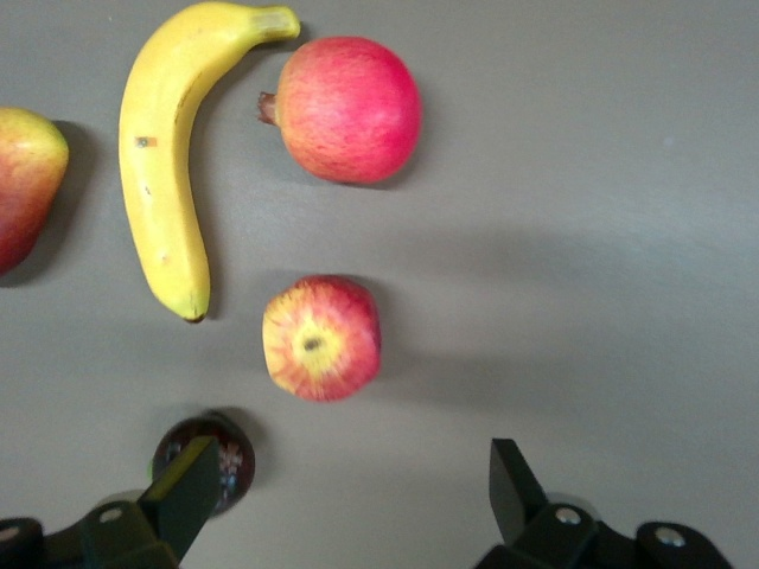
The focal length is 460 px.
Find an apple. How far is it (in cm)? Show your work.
Location: (323, 343)
Endpoints: (321, 275), (321, 401)
Apparent size = 401 − 275 = 126 px
Physical size ≈ 6.8 cm
Depth = focal length × physical size / apparent size = 460 × 6.8 / 126 = 24.8 cm
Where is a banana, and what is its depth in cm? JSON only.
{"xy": [202, 42], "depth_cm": 24.7}
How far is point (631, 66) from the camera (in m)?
0.277
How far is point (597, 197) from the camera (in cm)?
28.7
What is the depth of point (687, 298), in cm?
29.4
